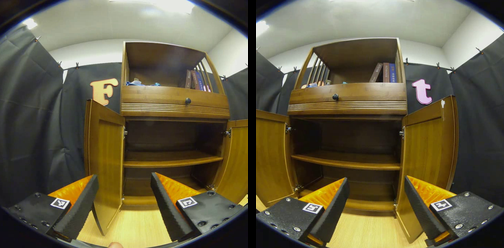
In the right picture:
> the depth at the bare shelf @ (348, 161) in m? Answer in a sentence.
The scene depth at the bare shelf @ (348, 161) is 0.510 meters.
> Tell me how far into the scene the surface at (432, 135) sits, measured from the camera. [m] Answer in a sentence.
The surface at (432, 135) is at a depth of 0.231 meters.
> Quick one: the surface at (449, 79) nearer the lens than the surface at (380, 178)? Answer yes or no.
no
